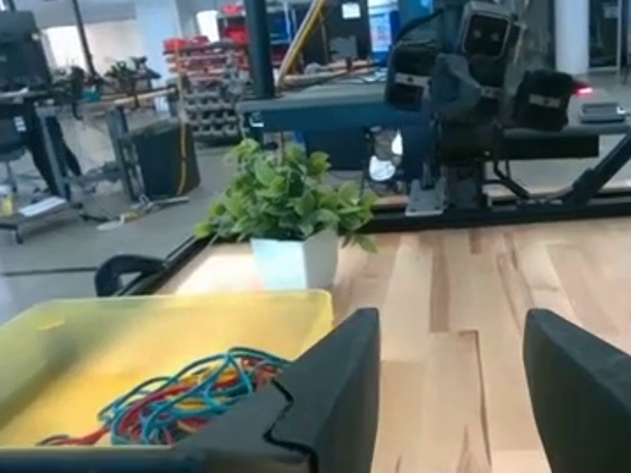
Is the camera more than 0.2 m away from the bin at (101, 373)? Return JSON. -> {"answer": true}
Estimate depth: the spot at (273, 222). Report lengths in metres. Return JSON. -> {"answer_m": 0.47}
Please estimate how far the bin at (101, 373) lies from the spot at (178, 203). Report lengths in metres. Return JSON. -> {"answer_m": 2.75}
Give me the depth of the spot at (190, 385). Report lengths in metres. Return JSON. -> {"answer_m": 0.35}
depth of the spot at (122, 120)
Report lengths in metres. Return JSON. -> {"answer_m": 3.40}
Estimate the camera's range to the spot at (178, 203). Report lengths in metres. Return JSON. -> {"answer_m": 3.12}
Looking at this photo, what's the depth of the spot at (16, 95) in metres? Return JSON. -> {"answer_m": 3.28}
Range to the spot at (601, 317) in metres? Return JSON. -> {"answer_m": 0.35}
